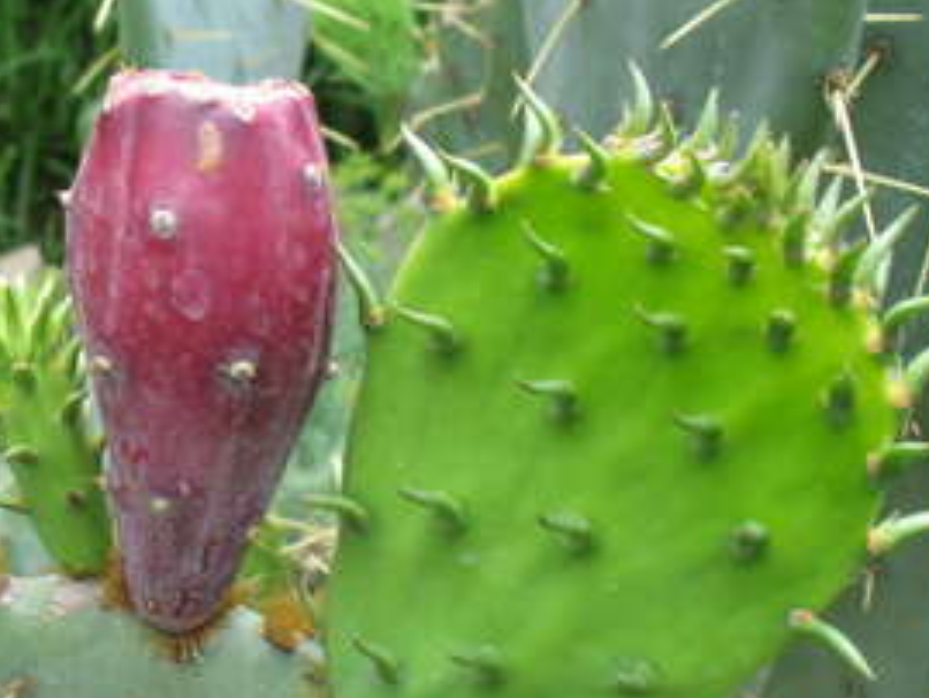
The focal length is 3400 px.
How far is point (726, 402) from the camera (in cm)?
45.3
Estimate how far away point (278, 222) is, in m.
0.45
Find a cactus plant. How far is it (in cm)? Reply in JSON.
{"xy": [585, 395], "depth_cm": 46.0}
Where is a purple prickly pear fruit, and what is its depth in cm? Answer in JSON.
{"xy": [198, 319], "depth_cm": 45.2}
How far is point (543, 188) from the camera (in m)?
0.46
